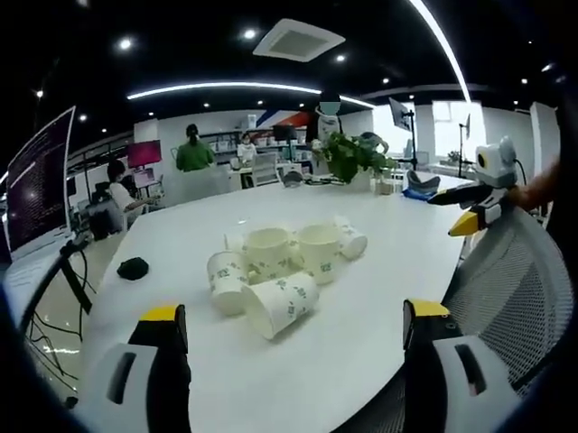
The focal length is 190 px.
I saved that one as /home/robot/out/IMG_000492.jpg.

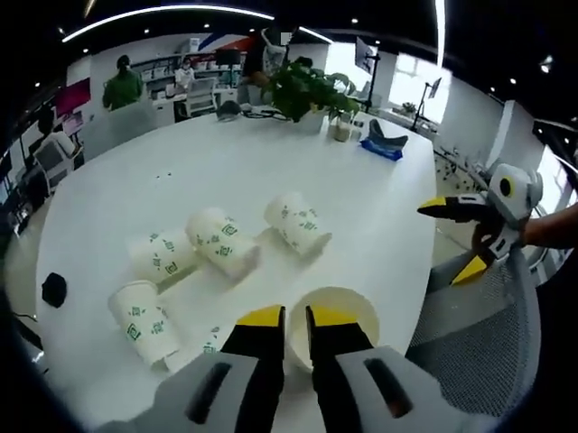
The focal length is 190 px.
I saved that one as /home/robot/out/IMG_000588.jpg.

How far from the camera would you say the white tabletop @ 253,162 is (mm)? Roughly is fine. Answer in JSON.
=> {"answer_mm": 478}
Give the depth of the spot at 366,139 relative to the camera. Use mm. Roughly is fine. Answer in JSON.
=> {"answer_mm": 673}
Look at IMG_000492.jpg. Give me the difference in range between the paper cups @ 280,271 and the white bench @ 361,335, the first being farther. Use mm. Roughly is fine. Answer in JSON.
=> {"answer_mm": 105}
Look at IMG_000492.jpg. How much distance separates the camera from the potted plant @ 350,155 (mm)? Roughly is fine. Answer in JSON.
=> {"answer_mm": 776}
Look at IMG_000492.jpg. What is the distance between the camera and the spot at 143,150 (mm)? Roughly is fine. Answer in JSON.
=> {"answer_mm": 2031}
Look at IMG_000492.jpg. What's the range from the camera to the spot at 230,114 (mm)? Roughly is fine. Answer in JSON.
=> {"answer_mm": 4824}
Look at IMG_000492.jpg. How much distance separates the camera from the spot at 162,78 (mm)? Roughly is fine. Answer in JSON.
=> {"answer_mm": 2097}
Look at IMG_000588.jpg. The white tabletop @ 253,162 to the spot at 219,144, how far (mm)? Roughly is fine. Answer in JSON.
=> {"answer_mm": 190}
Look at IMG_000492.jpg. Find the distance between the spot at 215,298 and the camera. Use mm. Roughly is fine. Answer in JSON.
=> {"answer_mm": 219}
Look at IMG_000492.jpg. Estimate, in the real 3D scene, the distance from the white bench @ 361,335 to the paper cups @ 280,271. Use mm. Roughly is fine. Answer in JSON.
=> {"answer_mm": 160}
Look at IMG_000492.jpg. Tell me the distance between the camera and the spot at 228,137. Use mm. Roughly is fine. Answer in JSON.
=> {"answer_mm": 4871}
